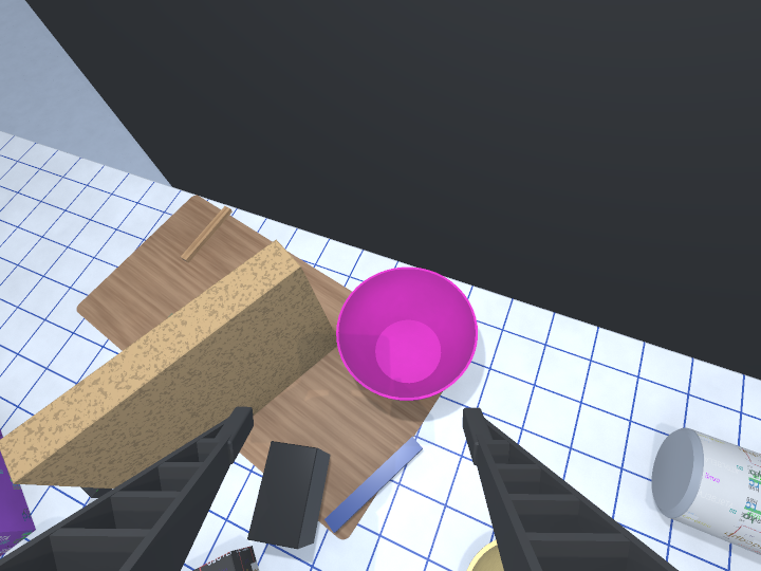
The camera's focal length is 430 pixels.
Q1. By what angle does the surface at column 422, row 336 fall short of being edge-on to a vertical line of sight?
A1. 90 degrees

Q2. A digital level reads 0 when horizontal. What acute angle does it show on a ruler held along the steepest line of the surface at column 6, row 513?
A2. 90 degrees

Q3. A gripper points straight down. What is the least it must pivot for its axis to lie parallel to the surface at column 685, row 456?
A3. 0 degrees

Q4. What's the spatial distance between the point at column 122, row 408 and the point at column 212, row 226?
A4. 307 mm

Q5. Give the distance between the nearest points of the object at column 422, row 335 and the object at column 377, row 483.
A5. 40 mm

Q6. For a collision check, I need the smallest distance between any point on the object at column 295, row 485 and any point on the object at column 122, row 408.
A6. 50 mm

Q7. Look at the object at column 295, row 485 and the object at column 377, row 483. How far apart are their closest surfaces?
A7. 7 mm

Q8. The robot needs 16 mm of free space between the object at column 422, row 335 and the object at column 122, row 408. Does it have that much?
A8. no

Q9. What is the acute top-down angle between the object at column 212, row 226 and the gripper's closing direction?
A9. 60 degrees

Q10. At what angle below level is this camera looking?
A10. 63 degrees

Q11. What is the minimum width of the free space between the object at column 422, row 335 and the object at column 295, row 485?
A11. 64 mm

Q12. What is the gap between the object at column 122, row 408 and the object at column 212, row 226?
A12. 178 mm

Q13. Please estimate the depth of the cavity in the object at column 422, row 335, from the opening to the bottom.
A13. 64 mm

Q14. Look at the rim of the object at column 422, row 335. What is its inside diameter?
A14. 126 mm

